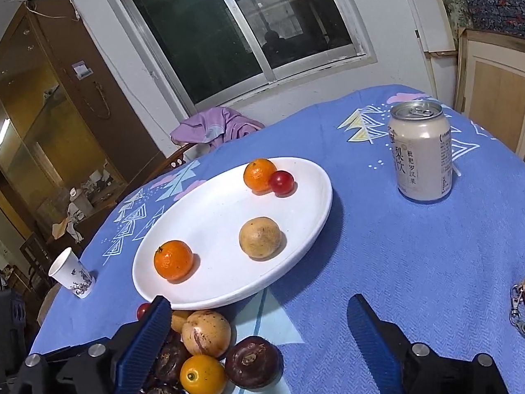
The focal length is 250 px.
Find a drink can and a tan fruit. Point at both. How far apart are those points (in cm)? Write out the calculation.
Drink can: pixel (419, 155), depth ~ 18.6 cm
Tan fruit: pixel (259, 237), depth ~ 23.7 cm
Offset in the image plane ~ 16.0 cm
Depth offset = 23.7 - 18.6 = 5.1 cm
Distance = sqrt(offset in the image plane**2 + depth offset**2) = sqrt(16.0**2 + 5.1**2) = 16.8 cm
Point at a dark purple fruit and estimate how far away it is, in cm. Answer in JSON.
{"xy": [253, 360], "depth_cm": 16.6}
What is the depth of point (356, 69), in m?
1.06
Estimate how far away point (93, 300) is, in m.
0.37
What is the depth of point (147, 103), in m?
1.29
